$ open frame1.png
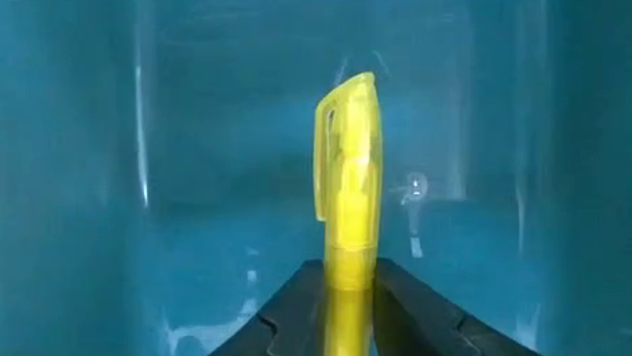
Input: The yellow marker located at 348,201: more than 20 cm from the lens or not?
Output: No.
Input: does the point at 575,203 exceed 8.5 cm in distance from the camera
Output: Yes.
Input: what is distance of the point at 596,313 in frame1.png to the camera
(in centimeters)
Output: Close to 11.6 cm.
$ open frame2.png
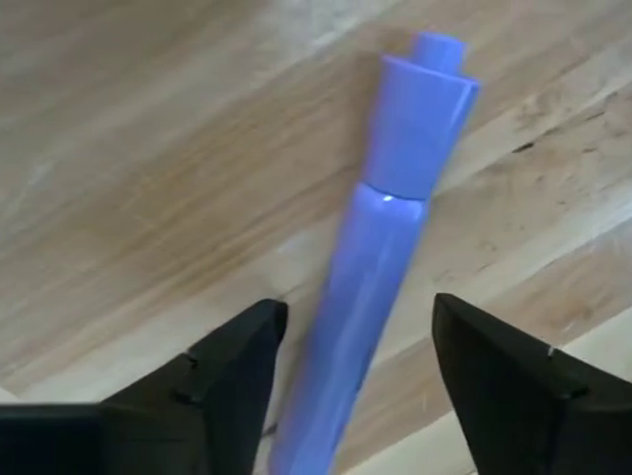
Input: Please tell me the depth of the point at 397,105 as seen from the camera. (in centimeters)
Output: Approximately 8.2 cm.
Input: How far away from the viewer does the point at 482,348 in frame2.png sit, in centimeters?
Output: Close to 7.9 cm.
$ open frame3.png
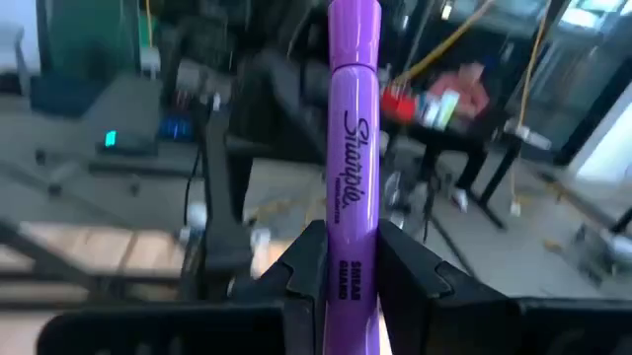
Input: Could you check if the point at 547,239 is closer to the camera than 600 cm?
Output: Yes.
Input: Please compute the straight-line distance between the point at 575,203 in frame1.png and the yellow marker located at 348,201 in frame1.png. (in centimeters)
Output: They're about 7.0 cm apart.
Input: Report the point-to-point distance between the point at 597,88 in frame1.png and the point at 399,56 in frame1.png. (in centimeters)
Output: About 5.4 cm apart.
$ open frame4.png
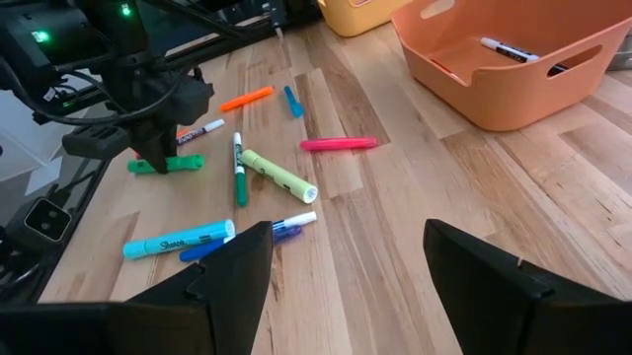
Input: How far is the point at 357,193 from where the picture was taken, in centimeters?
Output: The point at 357,193 sits about 30.9 cm away.
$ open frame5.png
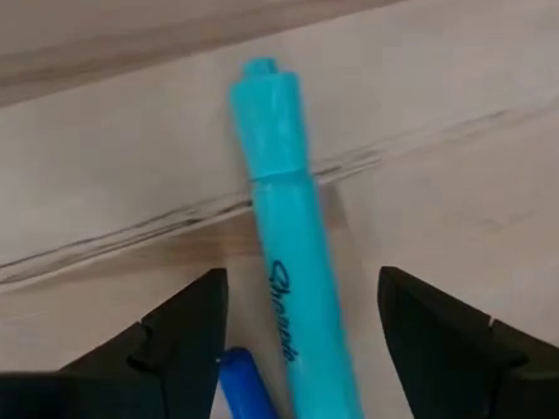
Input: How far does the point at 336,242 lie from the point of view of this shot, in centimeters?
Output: Depth: 12.2 cm.
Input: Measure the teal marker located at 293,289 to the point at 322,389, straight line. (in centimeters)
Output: Close to 2.8 cm.
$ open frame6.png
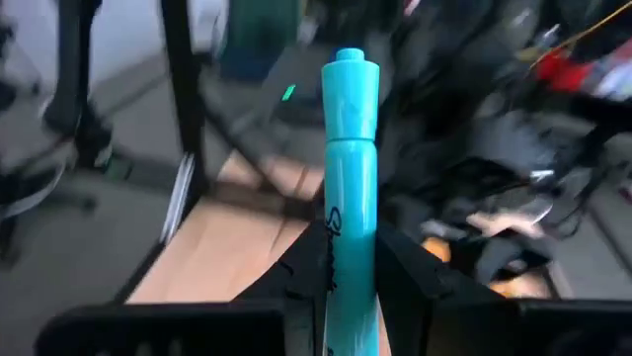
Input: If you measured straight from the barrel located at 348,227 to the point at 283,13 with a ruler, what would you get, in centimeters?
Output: Around 251.1 cm.
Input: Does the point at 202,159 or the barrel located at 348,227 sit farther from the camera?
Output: That would be the point at 202,159.
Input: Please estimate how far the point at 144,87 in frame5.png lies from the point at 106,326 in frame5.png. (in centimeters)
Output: Best guess: 6.5 cm.
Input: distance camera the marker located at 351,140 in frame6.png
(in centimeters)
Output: Somewhere near 9.3 cm.
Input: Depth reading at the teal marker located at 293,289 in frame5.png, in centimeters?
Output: Estimated at 10.4 cm.
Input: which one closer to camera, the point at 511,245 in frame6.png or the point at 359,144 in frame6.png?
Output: Looks like the point at 359,144 in frame6.png.
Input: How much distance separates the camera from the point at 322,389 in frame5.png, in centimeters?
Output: The camera is 10.7 cm from the point at 322,389 in frame5.png.
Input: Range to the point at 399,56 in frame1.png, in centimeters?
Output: Around 12.4 cm.
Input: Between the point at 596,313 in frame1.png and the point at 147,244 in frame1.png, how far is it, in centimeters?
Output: It comes to 12.5 cm.
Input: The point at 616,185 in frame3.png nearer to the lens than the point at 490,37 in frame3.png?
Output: No.
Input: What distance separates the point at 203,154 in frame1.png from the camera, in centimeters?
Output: 12.4 cm, roughly.
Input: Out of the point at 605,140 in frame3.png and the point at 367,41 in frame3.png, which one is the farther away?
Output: The farther one is the point at 605,140 in frame3.png.
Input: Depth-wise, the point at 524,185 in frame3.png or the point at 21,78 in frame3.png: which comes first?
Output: It looks like the point at 21,78 in frame3.png is nearer.
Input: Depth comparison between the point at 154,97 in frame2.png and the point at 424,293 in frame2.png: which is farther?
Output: I think the point at 424,293 in frame2.png.
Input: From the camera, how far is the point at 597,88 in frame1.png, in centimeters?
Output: Estimated at 12.0 cm.
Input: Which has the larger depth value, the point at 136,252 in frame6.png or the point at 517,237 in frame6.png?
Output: The point at 136,252 in frame6.png, by depth.
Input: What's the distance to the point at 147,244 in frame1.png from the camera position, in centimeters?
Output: The depth is 12.4 cm.
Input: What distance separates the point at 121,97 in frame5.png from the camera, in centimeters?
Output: It's about 10.9 cm away.
